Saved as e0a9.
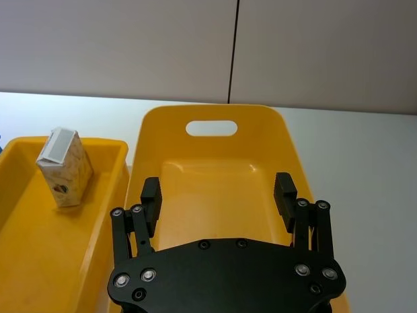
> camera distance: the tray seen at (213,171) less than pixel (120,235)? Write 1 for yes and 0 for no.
0
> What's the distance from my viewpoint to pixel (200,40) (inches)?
19.3 inches
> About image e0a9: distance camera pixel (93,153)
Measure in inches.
16.0 inches
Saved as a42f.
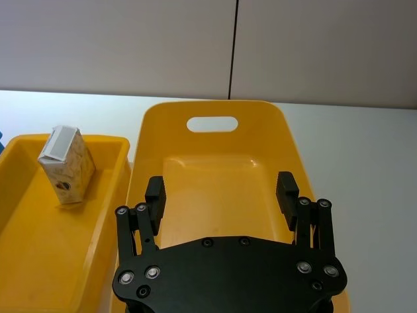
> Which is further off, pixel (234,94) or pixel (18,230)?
pixel (234,94)
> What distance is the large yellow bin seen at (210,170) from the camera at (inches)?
17.7 inches
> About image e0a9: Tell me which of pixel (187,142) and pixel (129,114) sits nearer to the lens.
pixel (187,142)
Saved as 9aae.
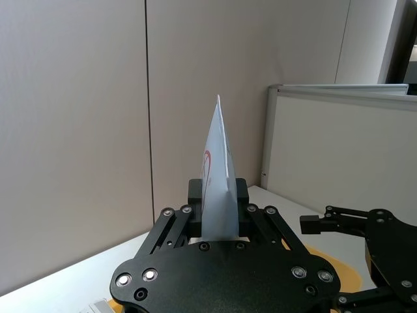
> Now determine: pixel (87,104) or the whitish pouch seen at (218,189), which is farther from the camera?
pixel (87,104)
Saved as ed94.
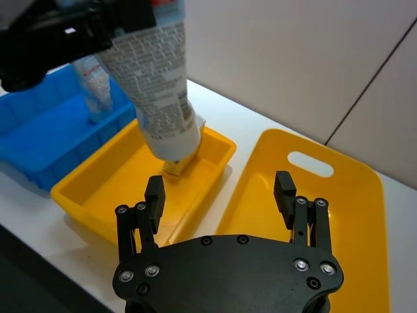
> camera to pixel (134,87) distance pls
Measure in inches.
6.2 inches
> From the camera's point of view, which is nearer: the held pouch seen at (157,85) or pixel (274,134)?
the held pouch seen at (157,85)
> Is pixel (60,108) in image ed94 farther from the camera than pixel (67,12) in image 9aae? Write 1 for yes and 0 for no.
1
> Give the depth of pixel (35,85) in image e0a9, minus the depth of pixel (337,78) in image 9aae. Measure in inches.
-20.0 inches
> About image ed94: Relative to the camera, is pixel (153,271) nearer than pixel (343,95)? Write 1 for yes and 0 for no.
1
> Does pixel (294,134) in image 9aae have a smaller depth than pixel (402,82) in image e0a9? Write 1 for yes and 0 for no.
0
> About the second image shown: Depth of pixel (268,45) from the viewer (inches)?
19.2 inches
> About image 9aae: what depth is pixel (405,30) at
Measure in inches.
50.4 inches
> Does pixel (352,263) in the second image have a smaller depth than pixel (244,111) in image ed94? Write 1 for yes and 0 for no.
1
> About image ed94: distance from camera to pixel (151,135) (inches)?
7.8 inches
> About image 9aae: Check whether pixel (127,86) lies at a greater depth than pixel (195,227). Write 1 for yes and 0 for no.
1
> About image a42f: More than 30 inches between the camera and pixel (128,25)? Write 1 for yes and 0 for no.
0
